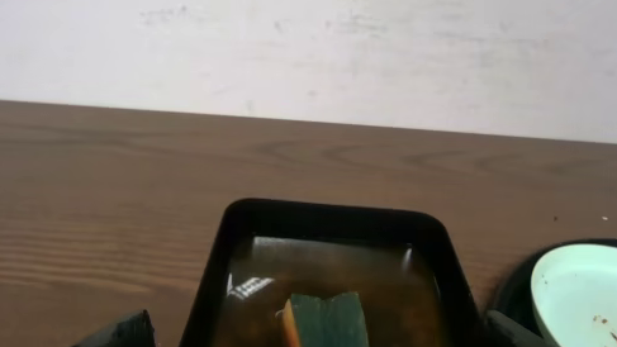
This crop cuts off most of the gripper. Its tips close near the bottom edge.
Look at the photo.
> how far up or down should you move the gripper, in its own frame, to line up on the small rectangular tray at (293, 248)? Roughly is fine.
down 5 inches
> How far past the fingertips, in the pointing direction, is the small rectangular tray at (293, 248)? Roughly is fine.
9 inches
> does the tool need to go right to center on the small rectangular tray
no
